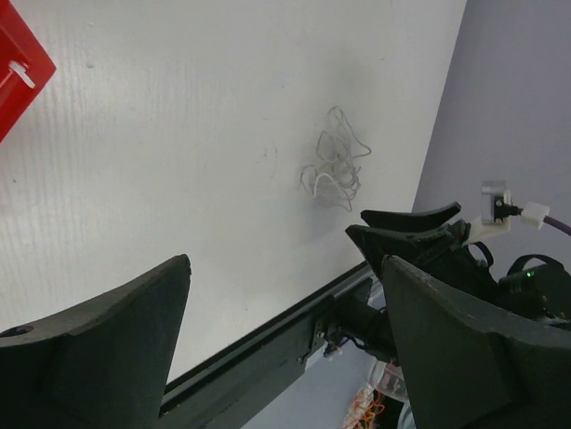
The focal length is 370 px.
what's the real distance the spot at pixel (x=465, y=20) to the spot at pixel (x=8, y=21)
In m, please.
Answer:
I'd say 0.799 m.
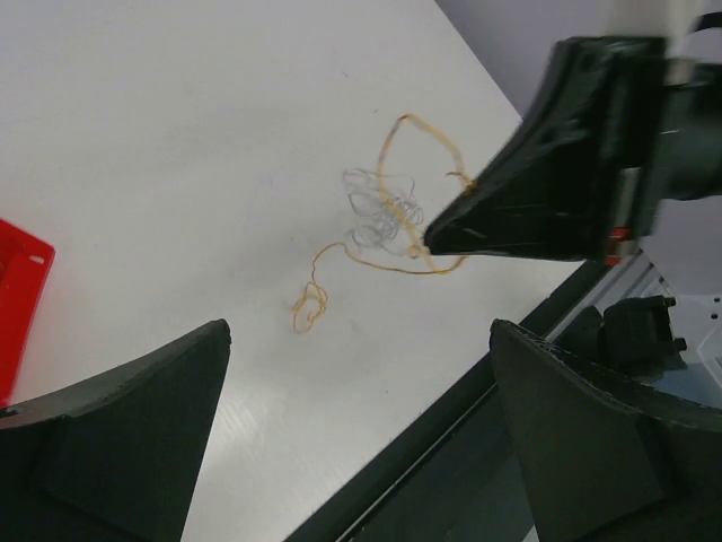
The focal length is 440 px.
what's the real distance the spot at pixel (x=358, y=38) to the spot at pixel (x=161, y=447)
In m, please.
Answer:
I'd say 0.677 m.
